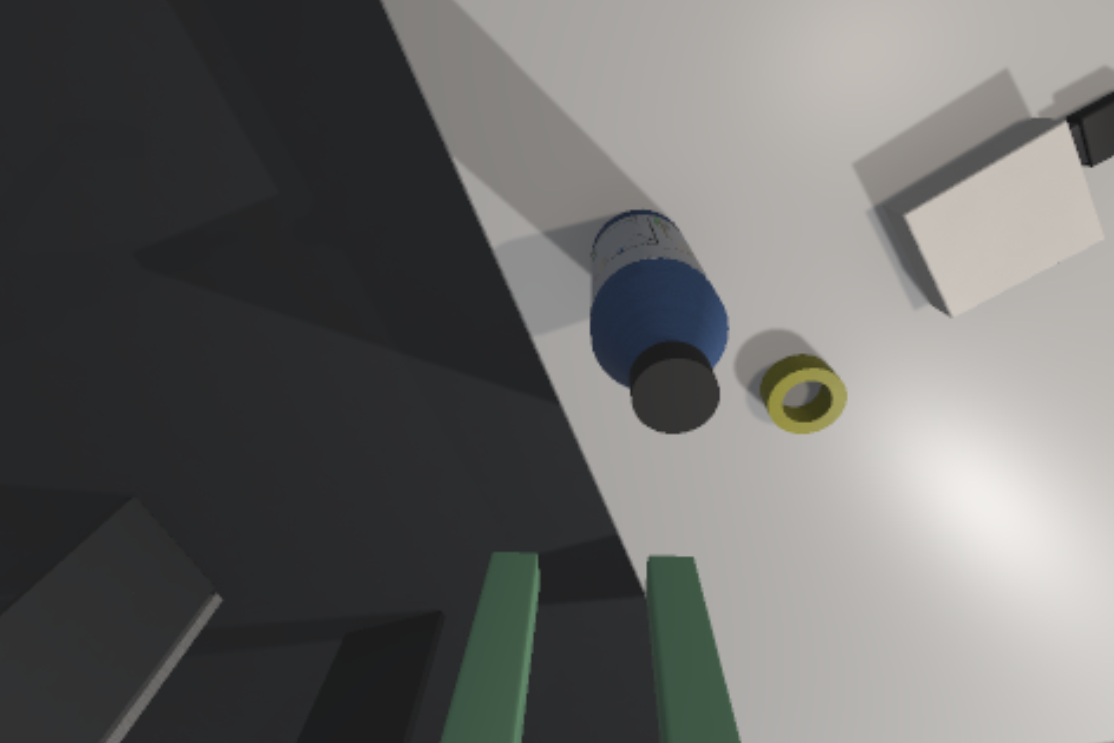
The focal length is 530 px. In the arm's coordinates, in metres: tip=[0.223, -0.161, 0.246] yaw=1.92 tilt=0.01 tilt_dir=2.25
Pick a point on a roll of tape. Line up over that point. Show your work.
Roll of tape: pixel (810, 411)
Spot straight below the gripper: (593, 234)
Offset right in the picture ≈ 0.148 m
Offset up in the picture ≈ -0.119 m
Picture right, in the arm's axes = (cos(yaw), sin(yaw)) = (cos(1.92), sin(1.92)) = (-0.342, 0.940)
Picture up, in the arm's axes = (-sin(yaw), cos(yaw)) = (-0.940, -0.342)
Move = offset right × picture right + offset up × picture up = 0.148 × (-0.342, 0.940) + (-0.119) × (-0.940, -0.342) = (0.061, 0.180) m
New position = tip + move = (0.223, -0.161) + (0.061, 0.180) = (0.284, 0.019) m
Length of the move = √(0.061² + 0.180²) = 0.190 m
Lined up before moving (within 0.02 m)? 0.190 ≥ 0.02, so no
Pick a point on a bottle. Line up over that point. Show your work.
Bottle: pixel (657, 321)
Spot straight below the gripper: (593, 234)
Offset right in the picture ≈ 0.023 m
Offset up in the picture ≈ 0.003 m
Picture right, in the arm's axes = (cos(yaw), sin(yaw)) = (cos(1.92), sin(1.92)) = (-0.342, 0.940)
Picture up, in the arm's axes = (-sin(yaw), cos(yaw)) = (-0.940, -0.342)
Move = offset right × picture right + offset up × picture up = 0.023 × (-0.342, 0.940) + 0.003 × (-0.940, -0.342) = (-0.011, 0.021) m
New position = tip + move = (0.223, -0.161) + (-0.011, 0.021) = (0.212, -0.140) m
Length of the move = √((-0.011)² + 0.021²) = 0.024 m
Lined up before moving (within 0.02 m)? 0.024 ≥ 0.02, so no
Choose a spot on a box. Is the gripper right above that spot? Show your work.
Box: pixel (997, 215)
Spot straight below the gripper: (593, 234)
Offset right in the picture ≈ 0.220 m
Offset up in the picture ≈ 0.018 m
Picture right, in the arm's axes = (cos(yaw), sin(yaw)) = (cos(1.92), sin(1.92)) = (-0.342, 0.940)
Picture up, in the arm's axes = (-sin(yaw), cos(yaw)) = (-0.940, -0.342)
Move = offset right × picture right + offset up × picture up = 0.220 × (-0.342, 0.940) + 0.018 × (-0.940, -0.342) = (-0.092, 0.201) m
New position = tip + move = (0.223, -0.161) + (-0.092, 0.201) = (0.131, 0.040) m
Length of the move = √((-0.092)² + 0.201²) = 0.221 m
Lined up (within 0.02 m)? 0.221 ≥ 0.02, so no
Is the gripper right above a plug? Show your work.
Plug: pixel (1110, 126)
Spot straight below the gripper: (593, 234)
Offset right in the picture ≈ 0.273 m
Offset up in the picture ≈ 0.063 m
Picture right, in the arm's axes = (cos(yaw), sin(yaw)) = (cos(1.92), sin(1.92)) = (-0.342, 0.940)
Picture up, in the arm's axes = (-sin(yaw), cos(yaw)) = (-0.940, -0.342)
Move = offset right × picture right + offset up × picture up = 0.273 × (-0.342, 0.940) + 0.063 × (-0.940, -0.342) = (-0.153, 0.235) m
New position = tip + move = (0.223, -0.161) + (-0.153, 0.235) = (0.070, 0.074) m
Length of the move = √((-0.153)² + 0.235²) = 0.280 m
Lined up (within 0.02 m)? 0.280 ≥ 0.02, so no
